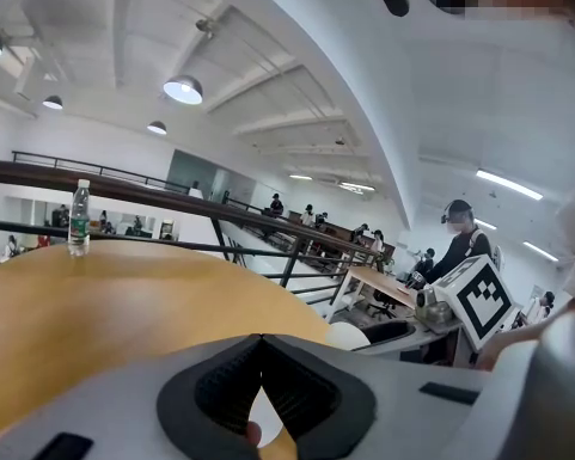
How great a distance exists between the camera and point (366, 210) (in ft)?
19.676

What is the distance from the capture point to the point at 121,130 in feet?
11.811

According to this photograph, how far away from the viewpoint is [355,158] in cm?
516.8

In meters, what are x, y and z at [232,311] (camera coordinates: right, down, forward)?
(-0.146, 0.223, 0.445)

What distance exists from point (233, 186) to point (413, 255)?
6.630 metres

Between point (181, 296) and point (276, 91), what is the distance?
4677mm

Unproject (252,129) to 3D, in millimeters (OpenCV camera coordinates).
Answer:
(-1041, -3284, 5424)

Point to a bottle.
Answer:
(78,218)

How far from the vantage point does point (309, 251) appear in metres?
5.068

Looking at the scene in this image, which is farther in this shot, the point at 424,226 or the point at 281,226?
the point at 424,226

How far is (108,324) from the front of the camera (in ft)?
0.691

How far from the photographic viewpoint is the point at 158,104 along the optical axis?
398.2 cm

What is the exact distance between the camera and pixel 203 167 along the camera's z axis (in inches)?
226.01

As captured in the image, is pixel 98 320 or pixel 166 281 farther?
pixel 166 281

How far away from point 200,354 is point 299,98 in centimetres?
474.3

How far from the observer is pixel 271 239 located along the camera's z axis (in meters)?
5.197

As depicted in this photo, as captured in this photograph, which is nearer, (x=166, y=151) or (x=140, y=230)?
(x=140, y=230)

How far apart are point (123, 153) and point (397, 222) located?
877.9 cm
